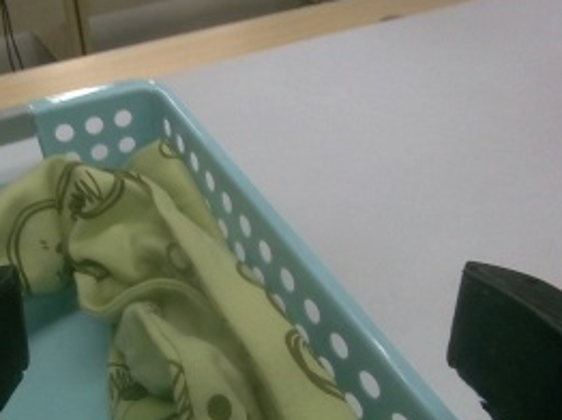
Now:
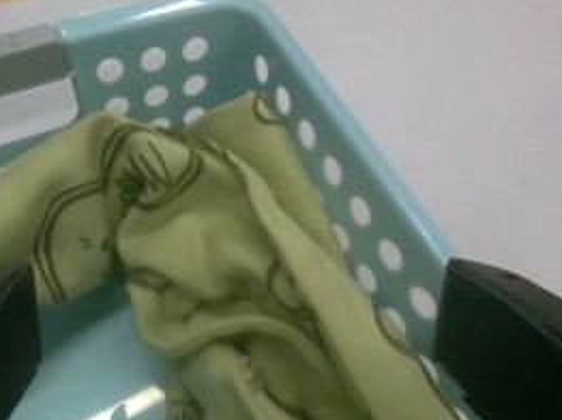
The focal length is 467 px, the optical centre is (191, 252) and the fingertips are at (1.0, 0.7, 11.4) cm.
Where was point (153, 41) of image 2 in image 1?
[92, 112]
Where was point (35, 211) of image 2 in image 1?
[8, 217]
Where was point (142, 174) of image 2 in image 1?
[82, 192]
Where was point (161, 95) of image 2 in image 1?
[103, 151]
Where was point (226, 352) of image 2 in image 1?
[139, 304]
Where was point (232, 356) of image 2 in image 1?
[143, 305]
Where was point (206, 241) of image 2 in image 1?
[131, 240]
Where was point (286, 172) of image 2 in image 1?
[183, 187]
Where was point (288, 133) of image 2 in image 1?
[184, 164]
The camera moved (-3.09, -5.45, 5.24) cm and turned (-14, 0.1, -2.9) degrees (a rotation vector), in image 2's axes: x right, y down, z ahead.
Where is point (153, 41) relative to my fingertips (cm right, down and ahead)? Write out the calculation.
Same point in image 1: (92, 112)
Lens distortion: small
With the camera's turn undone = (92, 112) rotated by (14, -0.1, 2.9) degrees = (91, -31)
Parallax in y = -31 - 41 = -72 px
Pixels from centre = -31 - 252 = -283 px
Depth = (focal length * move down - pixels from centre * move ahead) / parallax = (467 * (-5.45) - (-283) * 5.24) / (-72) = (-2545.15 - (-1482.92)) / (-72) = -1062.23 / (-72) = 14.8 cm
Right of the camera = (x - centre x) * depth / focal length = (153 - 191) * 14.8 / 467 = -1.2 cm
Down from the camera = (y - centre y) * depth / focal length = (41 - 252) * 14.8 / 467 = -6.7 cm
Offset = (right, down, depth) - fingertips = (-1.2, -6.7, 14.8) - (1.0, 0.7, 11.4) = (-2.2, -7.4, 3.4) cm
Would the fingertips close on that exact spot? no
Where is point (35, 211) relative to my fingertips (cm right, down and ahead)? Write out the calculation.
Same point in image 1: (8, 217)
Lens distortion: small
With the camera's turn undone = (8, 217) rotated by (14, -0.1, 2.9) degrees = (2, 88)
Parallax in y = 88 - 211 = -123 px
Pixels from centre = 88 - 252 = -164 px
Depth = (focal length * move down - pixels from centre * move ahead) / parallax = (467 * (-5.45) - (-164) * 5.24) / (-123) = (-2545.15 - (-859.36)) / (-123) = -1685.79 / (-123) = 13.7 cm
Right of the camera = (x - centre x) * depth / focal length = (35 - 191) * 13.7 / 467 = -4.6 cm
Down from the camera = (y - centre y) * depth / focal length = (211 - 252) * 13.7 / 467 = -1.2 cm
Offset = (right, down, depth) - fingertips = (-4.6, -1.2, 13.7) - (1.0, 0.7, 11.4) = (-5.6, -1.9, 2.3) cm
Would the fingertips close on that exact spot? no
